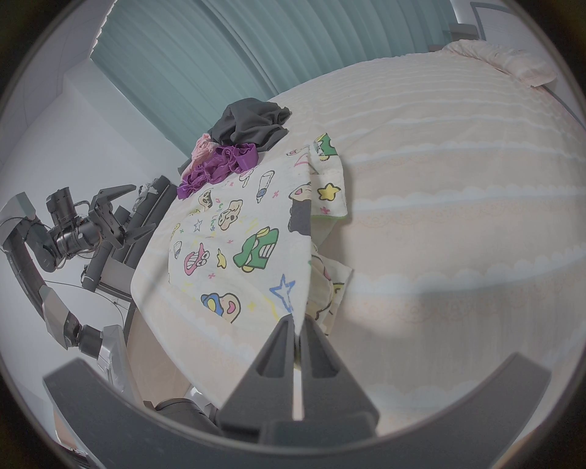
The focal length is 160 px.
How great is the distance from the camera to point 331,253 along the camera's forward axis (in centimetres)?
13.7

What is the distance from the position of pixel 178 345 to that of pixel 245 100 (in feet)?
1.793

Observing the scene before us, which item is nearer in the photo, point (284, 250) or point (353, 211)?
point (284, 250)

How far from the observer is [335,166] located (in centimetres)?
14.1

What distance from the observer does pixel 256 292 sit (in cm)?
11.2

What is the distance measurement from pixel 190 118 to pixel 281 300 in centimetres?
224.8

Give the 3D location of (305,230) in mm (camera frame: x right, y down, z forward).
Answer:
(8, -3, 100)

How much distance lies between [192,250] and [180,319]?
114 mm

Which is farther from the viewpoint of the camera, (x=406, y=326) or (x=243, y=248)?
(x=243, y=248)

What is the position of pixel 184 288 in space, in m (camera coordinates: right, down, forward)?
(-0.135, 0.066, 0.167)

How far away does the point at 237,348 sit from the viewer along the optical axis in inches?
5.06

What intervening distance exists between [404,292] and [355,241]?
0.058 metres

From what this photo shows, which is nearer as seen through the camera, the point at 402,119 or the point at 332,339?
the point at 332,339

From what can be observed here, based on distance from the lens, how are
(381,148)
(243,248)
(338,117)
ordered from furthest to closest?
(338,117)
(381,148)
(243,248)

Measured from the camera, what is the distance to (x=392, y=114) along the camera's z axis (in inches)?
7.71

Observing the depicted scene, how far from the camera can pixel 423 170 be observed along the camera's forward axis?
0.417ft

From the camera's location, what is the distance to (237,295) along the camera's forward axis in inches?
4.80

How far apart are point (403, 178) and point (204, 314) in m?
0.279

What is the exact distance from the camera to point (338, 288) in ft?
0.371

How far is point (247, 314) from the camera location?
4.55 inches

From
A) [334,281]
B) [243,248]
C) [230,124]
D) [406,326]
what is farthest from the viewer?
[230,124]

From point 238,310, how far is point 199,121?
216.2 cm

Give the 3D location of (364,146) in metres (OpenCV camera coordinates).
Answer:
(0.098, -0.121, 0.187)
